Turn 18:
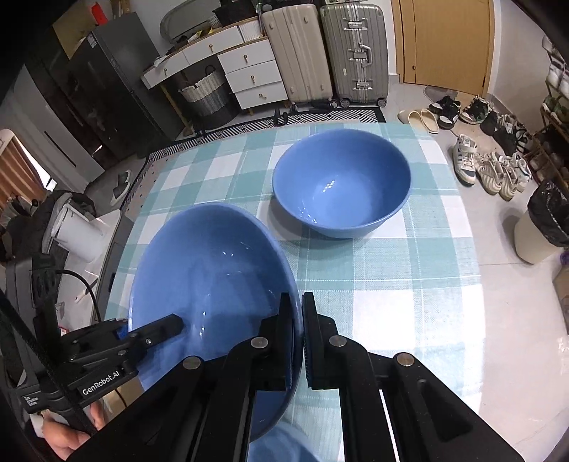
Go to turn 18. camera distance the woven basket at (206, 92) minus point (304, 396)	95.1cm
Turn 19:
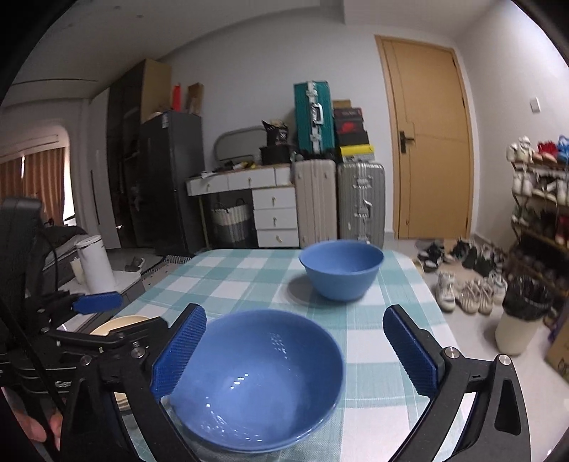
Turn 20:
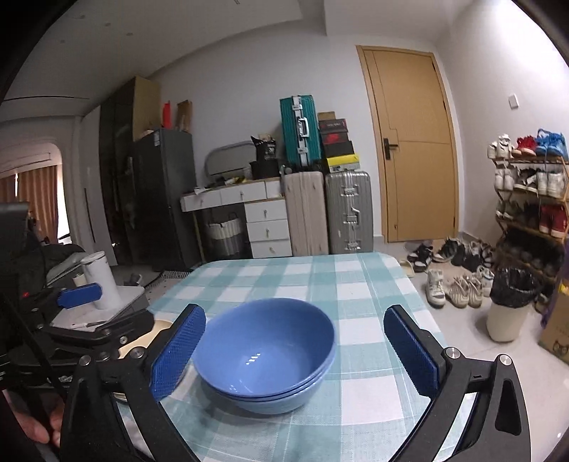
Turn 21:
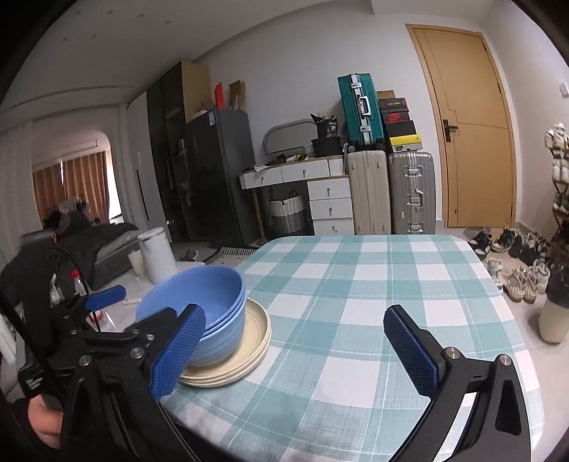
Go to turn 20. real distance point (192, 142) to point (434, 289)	262.4cm
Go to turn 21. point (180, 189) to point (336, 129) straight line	187.7cm
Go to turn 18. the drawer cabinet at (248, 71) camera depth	103.1cm
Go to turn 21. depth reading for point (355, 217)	167.0cm
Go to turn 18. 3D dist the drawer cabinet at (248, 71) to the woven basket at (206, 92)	35.8cm
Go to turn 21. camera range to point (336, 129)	153.6cm
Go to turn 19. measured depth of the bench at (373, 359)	26.8cm
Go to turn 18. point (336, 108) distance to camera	121.4cm
